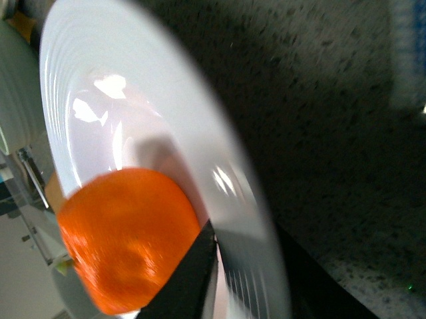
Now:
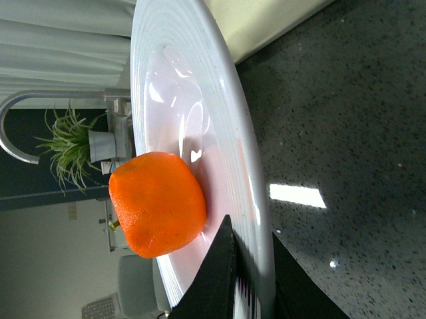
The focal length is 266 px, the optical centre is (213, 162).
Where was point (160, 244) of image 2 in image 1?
moved
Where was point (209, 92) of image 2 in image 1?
moved
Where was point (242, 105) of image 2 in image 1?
moved
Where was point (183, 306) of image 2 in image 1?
on the gripper
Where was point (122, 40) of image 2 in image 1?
out of view
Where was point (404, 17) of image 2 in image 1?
out of view
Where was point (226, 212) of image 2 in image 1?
moved
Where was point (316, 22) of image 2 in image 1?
out of view
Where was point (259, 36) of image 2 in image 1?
out of view
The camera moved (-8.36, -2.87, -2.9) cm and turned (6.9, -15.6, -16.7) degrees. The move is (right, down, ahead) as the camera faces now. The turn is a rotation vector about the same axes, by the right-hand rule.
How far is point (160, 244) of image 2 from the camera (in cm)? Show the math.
In image 1: it moved, so can't triangulate
Estimated depth ≈ 15.7 cm
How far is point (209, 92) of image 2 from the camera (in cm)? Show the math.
In image 1: it moved, so can't triangulate
Estimated depth ≈ 8.6 cm
